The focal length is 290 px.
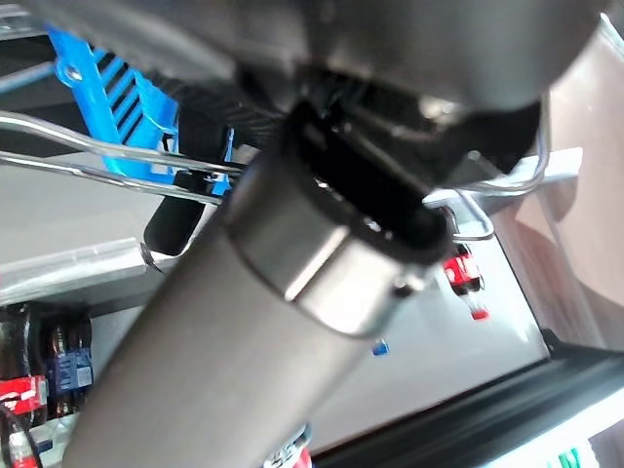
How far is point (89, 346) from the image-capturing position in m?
0.513

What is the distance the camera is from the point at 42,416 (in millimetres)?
379

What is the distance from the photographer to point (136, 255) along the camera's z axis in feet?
1.336

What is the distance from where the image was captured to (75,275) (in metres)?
0.392

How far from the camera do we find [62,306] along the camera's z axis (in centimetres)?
45.2

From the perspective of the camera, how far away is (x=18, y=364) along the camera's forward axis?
0.379 metres
